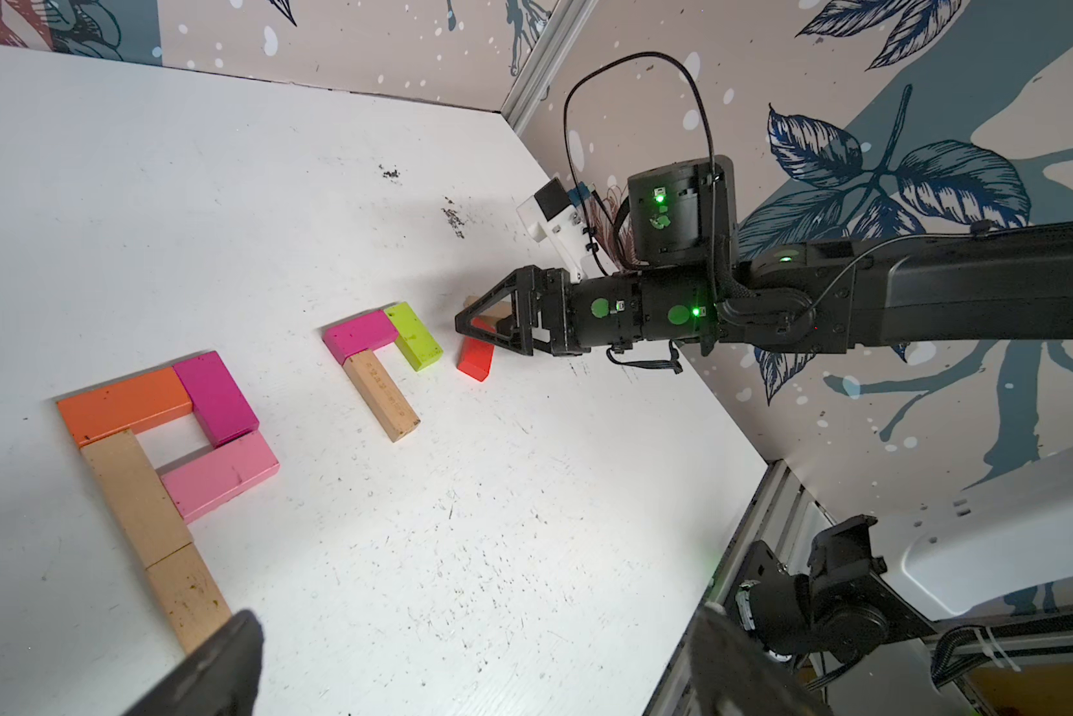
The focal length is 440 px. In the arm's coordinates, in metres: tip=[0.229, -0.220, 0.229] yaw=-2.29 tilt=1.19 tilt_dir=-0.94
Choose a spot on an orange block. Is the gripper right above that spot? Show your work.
Orange block: at (145, 400)
Where the gripper would land: (287, 699)
Offset right in the picture ~ -0.123 m
Offset up in the picture ~ 0.139 m
Picture right, in the arm's axes = (cos(yaw), sin(yaw)) = (cos(-2.29), sin(-2.29)) = (-0.659, -0.752)
Picture up, in the arm's axes = (-sin(yaw), cos(yaw)) = (0.752, -0.659)
Move = offset right * picture right + offset up * picture up = -0.123 * (-0.659, -0.752) + 0.139 * (0.752, -0.659) = (0.186, 0.001) m
Target = tip + move = (0.229, -0.220) + (0.186, 0.001) = (0.415, -0.219) m
Length of the move = sqrt(0.186**2 + 0.001**2) = 0.186 m
Lined up (within 0.02 m)? 0.186 >= 0.02, so no
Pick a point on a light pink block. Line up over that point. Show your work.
Light pink block: at (231, 468)
Where the gripper would land: (287, 699)
Offset right in the picture ~ -0.065 m
Offset up in the picture ~ 0.111 m
Picture right, in the arm's axes = (cos(yaw), sin(yaw)) = (cos(-2.29), sin(-2.29)) = (-0.659, -0.752)
Picture up, in the arm's axes = (-sin(yaw), cos(yaw)) = (0.752, -0.659)
Move = offset right * picture right + offset up * picture up = -0.065 * (-0.659, -0.752) + 0.111 * (0.752, -0.659) = (0.126, -0.024) m
Target = tip + move = (0.229, -0.220) + (0.126, -0.024) = (0.355, -0.244) m
Length of the move = sqrt(0.126**2 + (-0.024)**2) = 0.128 m
Lined up to begin with (within 0.02 m)? 0.128 >= 0.02, so no
